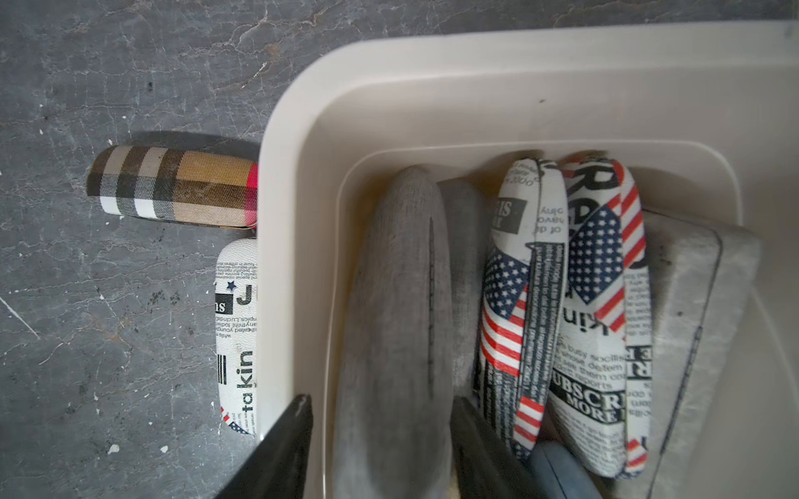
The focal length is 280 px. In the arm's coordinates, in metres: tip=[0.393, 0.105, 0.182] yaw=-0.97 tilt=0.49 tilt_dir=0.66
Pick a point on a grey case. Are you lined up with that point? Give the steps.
Grey case: at (398, 302)
Going straight down, the gripper lands at: (387, 395)
Error right in the picture ≈ 0.004 m
Error up in the picture ≈ 0.031 m
Picture right, in the arm's axes = (cos(yaw), sin(yaw)) = (cos(-0.97), sin(-0.97)) = (0.565, -0.825)
Picture up, in the arm's axes = (-sin(yaw), cos(yaw)) = (0.825, 0.565)
Move = error right × picture right + error up × picture up = 0.004 × (0.565, -0.825) + 0.031 × (0.825, 0.565) = (0.028, 0.014) m
New position = tip + move = (0.393, 0.105) + (0.028, 0.014) = (0.421, 0.119) m
Distance to move = √(0.028² + 0.014²) = 0.031 m
Lined up (within 0.02 m)? 0.031 ≥ 0.02, so no
